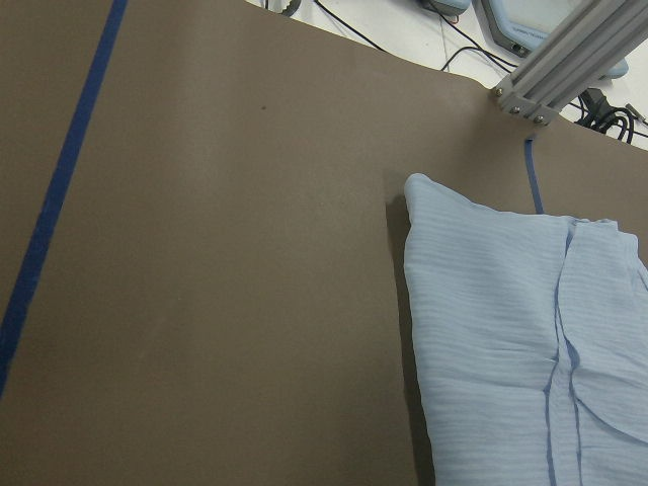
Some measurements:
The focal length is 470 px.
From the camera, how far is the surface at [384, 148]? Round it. It's roughly 41 centimeters from the lens.
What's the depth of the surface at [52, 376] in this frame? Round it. Looks like 24 centimeters.
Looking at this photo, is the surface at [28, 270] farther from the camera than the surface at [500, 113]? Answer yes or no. No.
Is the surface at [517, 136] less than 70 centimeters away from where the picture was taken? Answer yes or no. Yes.
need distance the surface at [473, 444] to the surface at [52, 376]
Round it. 26 centimeters
